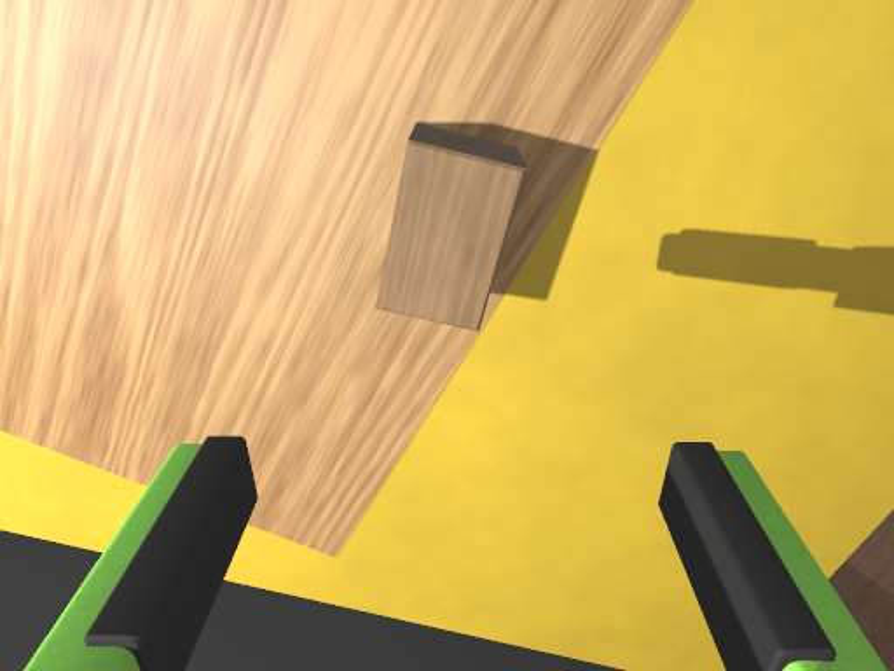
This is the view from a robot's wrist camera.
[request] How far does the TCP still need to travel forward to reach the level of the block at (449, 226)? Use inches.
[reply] About 4.6 inches
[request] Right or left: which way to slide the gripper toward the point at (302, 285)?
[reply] Left
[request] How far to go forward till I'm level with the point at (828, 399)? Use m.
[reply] About 0.158 meters
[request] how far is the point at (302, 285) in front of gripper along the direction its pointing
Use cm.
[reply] About 15.9 centimeters
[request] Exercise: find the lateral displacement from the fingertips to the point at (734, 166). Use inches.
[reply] Right: 4.4 inches
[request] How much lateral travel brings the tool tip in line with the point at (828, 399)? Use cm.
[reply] Right: 18.5 centimeters
